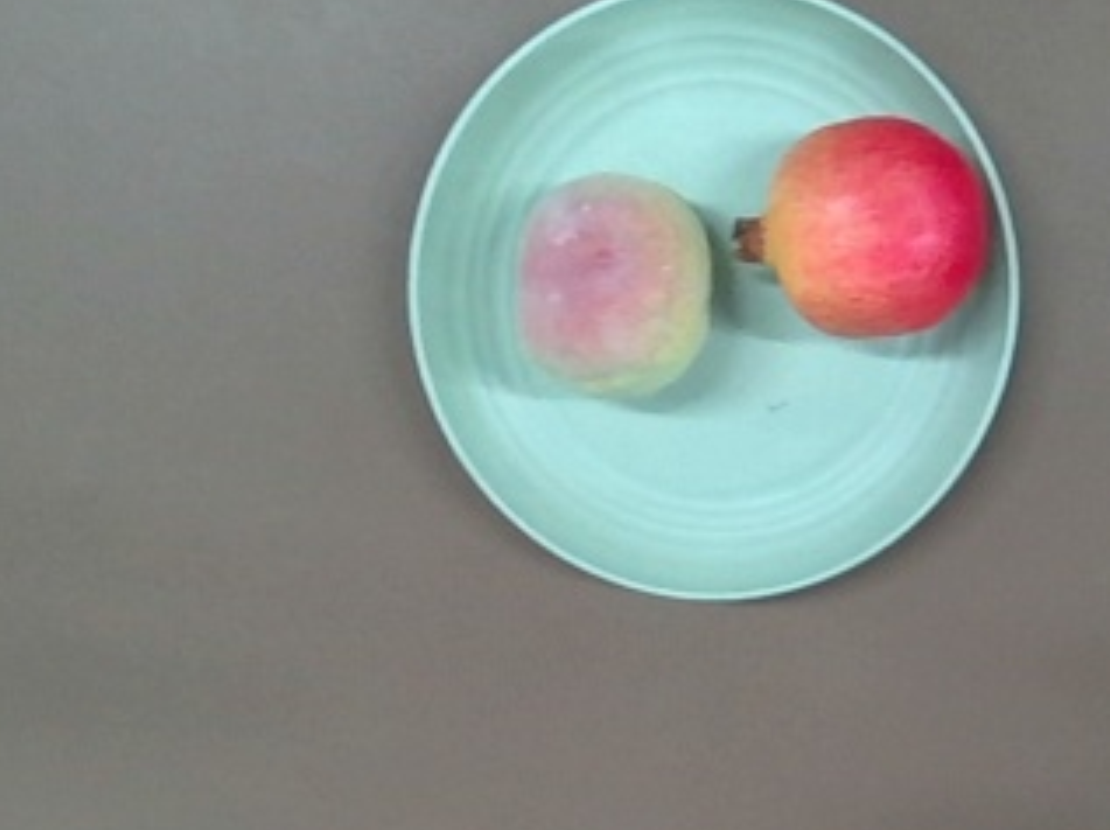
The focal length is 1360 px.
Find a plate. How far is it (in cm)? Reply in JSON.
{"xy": [803, 446], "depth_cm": 53.3}
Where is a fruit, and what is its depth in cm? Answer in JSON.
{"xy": [873, 218], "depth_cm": 46.0}
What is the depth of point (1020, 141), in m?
0.510
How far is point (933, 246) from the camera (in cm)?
46.2
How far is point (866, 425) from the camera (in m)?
0.526
